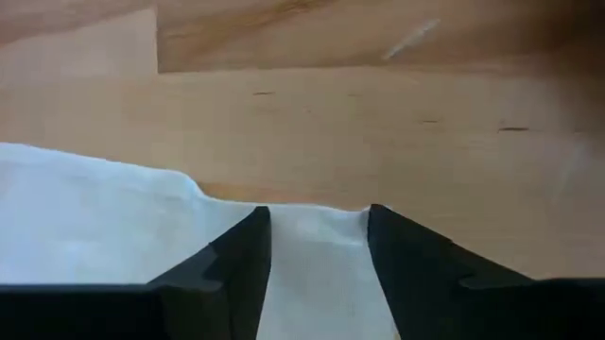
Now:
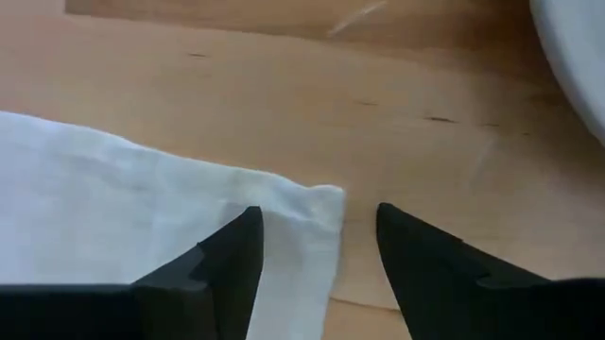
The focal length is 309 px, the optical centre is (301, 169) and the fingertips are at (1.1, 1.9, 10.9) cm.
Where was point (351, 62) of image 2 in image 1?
[408, 82]
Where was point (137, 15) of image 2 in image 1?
[213, 66]
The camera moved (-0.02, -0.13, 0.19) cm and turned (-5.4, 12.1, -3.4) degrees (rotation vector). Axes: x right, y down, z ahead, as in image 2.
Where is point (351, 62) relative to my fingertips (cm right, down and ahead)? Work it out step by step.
Match in image 1: (408, 82)
Lens distortion: small
With the camera's turn undone = (408, 82) rotated by (5.4, -12.1, 3.4) degrees = (347, 59)
Disparity in x = 347 − 351 = -4 px, too small to triangulate
Depth ≈ 9.6 cm
Right of the camera = (x − centre x) × depth ÷ focal length = (351 − 301) × 9.6 ÷ 309 = 1.6 cm
Down from the camera = (y − centre y) × depth ÷ focal length = (62 − 169) × 9.6 ÷ 309 = -3.3 cm
From the fingertips = (right, down, depth) − fingertips = (1.6, -3.3, 9.6) − (1.1, 1.9, 10.9) = (0.5, -5.2, -1.3) cm
If I closed now, would that point be between the fingertips? no
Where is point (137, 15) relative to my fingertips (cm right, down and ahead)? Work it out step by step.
Match in image 1: (213, 66)
Lens distortion: small
With the camera's turn undone = (213, 66) rotated by (5.4, -12.1, 3.4) degrees = (140, 14)
Disparity in x = 140 − 137 = 3 px, too small to triangulate
Depth ≈ 10.1 cm
Right of the camera = (x − centre x) × depth ÷ focal length = (137 − 301) × 10.1 ÷ 309 = -5.4 cm
Down from the camera = (y − centre y) × depth ÷ focal length = (15 − 169) × 10.1 ÷ 309 = -5.0 cm
From the fingertips = (right, down, depth) − fingertips = (-5.4, -5.0, 10.1) − (1.1, 1.9, 10.9) = (-6.5, -6.9, -0.8) cm
If I closed now, would that point be between the fingertips? no
